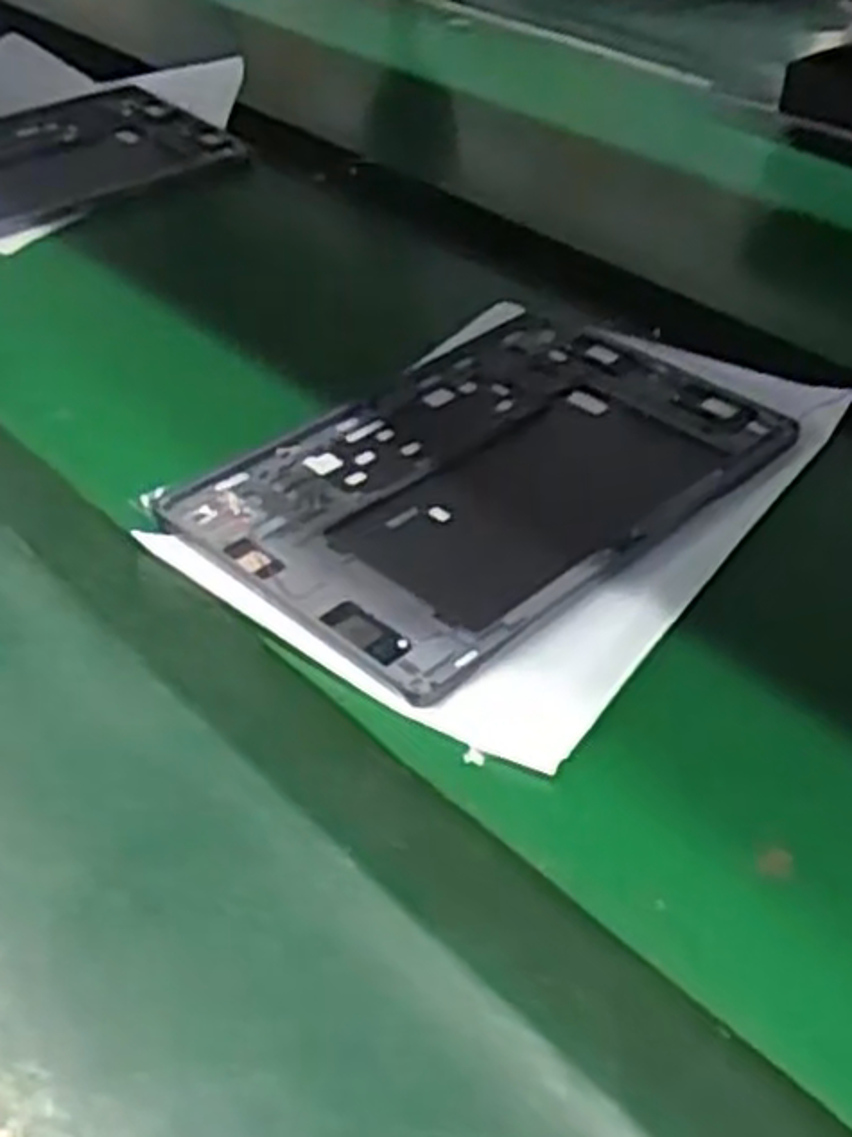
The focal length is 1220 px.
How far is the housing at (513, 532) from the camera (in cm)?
55.0
